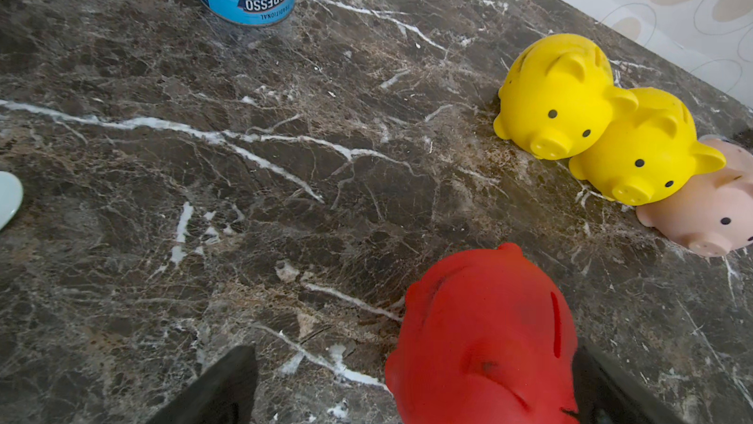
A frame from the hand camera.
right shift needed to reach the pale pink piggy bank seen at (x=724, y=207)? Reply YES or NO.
YES.
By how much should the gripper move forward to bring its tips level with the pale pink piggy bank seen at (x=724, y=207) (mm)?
200mm.
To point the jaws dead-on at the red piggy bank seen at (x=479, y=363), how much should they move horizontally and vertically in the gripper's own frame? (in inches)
Right 1.2in / down 1.6in.
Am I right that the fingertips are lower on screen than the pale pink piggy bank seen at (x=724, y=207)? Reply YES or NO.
YES.
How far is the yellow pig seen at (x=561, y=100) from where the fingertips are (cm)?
25.0cm.
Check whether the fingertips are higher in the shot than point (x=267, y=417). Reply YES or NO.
YES.
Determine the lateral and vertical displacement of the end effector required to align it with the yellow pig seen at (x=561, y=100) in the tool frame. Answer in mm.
Right 129mm / up 26mm.
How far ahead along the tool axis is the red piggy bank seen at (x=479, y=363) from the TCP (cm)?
3.0cm.
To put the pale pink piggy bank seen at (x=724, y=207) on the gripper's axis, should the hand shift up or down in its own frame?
Down.
